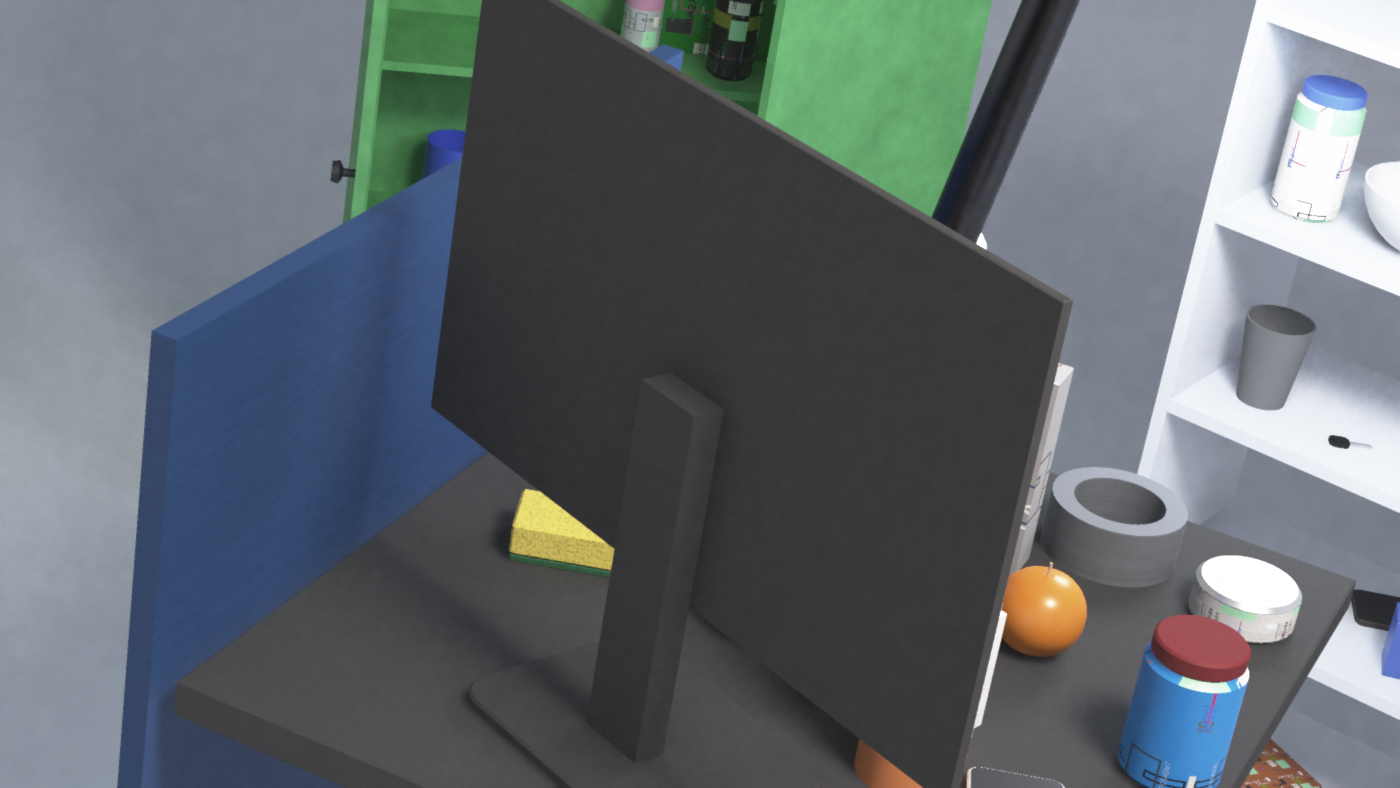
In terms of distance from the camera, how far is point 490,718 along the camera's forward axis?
2009 millimetres

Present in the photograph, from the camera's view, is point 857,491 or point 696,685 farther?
point 696,685

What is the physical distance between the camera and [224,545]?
2.036 meters

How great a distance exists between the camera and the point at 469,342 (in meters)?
2.089

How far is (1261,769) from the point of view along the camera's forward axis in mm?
3509

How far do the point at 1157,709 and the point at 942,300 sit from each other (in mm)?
470

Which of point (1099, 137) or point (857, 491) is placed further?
point (1099, 137)

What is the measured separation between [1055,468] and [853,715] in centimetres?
240.6

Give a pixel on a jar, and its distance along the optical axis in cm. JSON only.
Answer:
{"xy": [1185, 704], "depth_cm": 202.4}

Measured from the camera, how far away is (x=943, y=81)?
3.799m

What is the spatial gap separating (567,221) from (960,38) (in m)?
1.895

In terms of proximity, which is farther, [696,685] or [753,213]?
[696,685]

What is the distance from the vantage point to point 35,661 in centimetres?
336.6

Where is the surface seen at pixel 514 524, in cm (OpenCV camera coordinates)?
(-14.1, 9.9, 220.3)

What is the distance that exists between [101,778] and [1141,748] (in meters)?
1.498

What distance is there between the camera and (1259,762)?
11.555 feet

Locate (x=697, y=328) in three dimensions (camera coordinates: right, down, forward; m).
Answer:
(-0.002, -0.043, 1.884)

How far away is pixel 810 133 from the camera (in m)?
3.662
